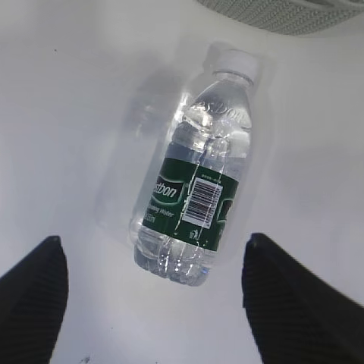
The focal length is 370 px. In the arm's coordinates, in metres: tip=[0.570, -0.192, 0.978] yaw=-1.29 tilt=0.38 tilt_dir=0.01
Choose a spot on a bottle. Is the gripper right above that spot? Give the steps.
Bottle: at (205, 182)
Where the gripper would land: (124, 185)
Offset right in the picture ≈ 0.054 m
Offset up in the picture ≈ 0.007 m
Picture right, in the arm's axes = (cos(yaw), sin(yaw)) = (cos(-1.29), sin(-1.29)) = (0.277, -0.961)
Picture up, in the arm's axes = (-sin(yaw), cos(yaw)) = (0.961, 0.277)
Move = offset right * picture right + offset up * picture up = 0.054 * (0.277, -0.961) + 0.007 * (0.961, 0.277) = (0.022, -0.050) m
Target = tip + move = (0.570, -0.192) + (0.022, -0.050) = (0.592, -0.242) m
Distance to move = sqrt(0.022^2 + (-0.050)^2) = 0.055 m
Lined up (within 0.02 m)? 0.055 >= 0.02, so no
